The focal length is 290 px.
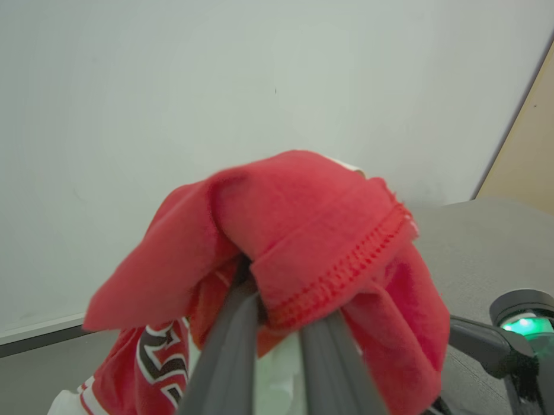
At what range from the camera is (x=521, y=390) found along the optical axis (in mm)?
151

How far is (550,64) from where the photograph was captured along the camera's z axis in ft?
4.069

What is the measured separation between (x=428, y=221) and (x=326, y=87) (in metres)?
0.432

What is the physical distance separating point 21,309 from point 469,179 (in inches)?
72.24

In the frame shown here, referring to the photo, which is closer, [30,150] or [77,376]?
[30,150]

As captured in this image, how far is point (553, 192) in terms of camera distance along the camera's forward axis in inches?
50.24

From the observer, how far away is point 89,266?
606mm

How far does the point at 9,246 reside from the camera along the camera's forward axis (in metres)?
0.505

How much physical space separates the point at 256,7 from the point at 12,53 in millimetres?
421

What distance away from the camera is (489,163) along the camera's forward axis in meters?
1.542

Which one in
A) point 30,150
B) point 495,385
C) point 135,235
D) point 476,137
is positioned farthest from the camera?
point 476,137

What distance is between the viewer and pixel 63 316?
0.619 m

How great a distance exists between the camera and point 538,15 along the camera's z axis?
45.29 inches

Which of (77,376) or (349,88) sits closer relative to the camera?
(77,376)

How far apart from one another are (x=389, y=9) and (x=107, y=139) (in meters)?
0.744

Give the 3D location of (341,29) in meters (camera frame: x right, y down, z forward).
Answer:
(0.154, -0.424, 0.696)

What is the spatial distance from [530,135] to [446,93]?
648 millimetres

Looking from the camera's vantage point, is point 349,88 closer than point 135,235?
No

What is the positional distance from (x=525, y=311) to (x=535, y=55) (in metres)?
1.678

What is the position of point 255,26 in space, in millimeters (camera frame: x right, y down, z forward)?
(-42, -365, 586)

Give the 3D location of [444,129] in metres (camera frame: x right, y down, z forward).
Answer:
(0.653, -0.305, 1.136)

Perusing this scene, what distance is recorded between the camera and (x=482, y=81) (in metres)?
1.134

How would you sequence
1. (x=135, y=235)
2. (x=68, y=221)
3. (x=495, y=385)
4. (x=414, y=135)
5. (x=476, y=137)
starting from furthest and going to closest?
(x=476, y=137), (x=414, y=135), (x=135, y=235), (x=68, y=221), (x=495, y=385)
